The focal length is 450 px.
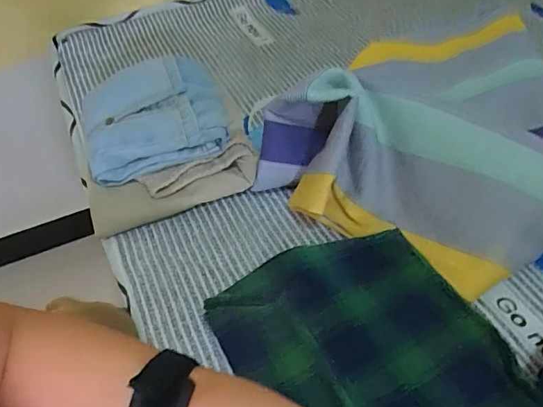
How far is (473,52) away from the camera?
66.1cm

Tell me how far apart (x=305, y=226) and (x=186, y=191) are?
0.13 meters

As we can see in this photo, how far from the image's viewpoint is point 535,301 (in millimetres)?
416

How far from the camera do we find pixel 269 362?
37.1 centimetres

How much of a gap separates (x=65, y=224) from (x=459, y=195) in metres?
0.81

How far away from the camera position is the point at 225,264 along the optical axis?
0.45 m

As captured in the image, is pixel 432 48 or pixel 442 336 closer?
pixel 442 336

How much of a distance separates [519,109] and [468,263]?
0.23 metres

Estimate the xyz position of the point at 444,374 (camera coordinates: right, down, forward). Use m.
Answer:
(0.139, 0.138, 0.362)

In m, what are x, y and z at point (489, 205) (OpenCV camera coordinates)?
(0.207, 0.002, 0.436)

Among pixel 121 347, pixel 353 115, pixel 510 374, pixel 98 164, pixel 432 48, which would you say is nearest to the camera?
pixel 121 347

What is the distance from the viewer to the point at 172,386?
27.2 centimetres

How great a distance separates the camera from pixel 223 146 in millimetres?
497

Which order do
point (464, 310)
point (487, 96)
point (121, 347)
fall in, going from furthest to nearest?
point (487, 96) > point (464, 310) > point (121, 347)

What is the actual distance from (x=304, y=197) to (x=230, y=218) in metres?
0.08

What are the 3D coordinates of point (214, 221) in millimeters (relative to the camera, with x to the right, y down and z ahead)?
(-61, 19, 480)

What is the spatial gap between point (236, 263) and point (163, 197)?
0.11 meters

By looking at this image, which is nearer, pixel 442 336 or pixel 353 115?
pixel 442 336

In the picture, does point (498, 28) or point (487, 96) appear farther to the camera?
point (498, 28)

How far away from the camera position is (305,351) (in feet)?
1.24

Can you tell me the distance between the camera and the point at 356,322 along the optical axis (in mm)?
393

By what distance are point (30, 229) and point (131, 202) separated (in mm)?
594

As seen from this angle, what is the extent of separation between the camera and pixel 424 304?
400 millimetres
